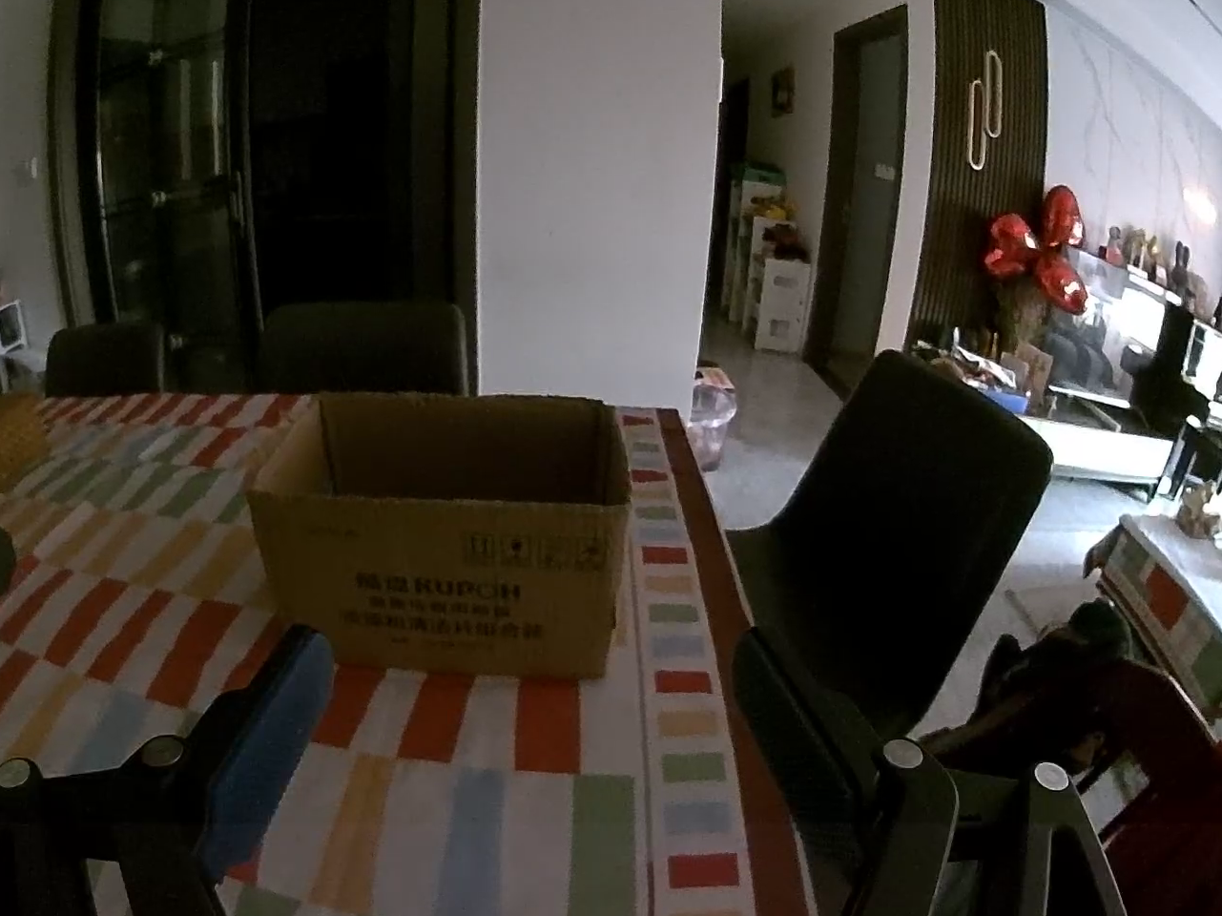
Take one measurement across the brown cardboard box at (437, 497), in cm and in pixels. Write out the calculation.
True span ≈ 20.3 cm
Opposite edges: (433, 670), (440, 396)
Span in the image = √((440 − 433)² + (670 − 396)²) = 274 px
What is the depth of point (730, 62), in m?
3.76
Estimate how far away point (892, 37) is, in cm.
196.8
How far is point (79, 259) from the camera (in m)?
1.56
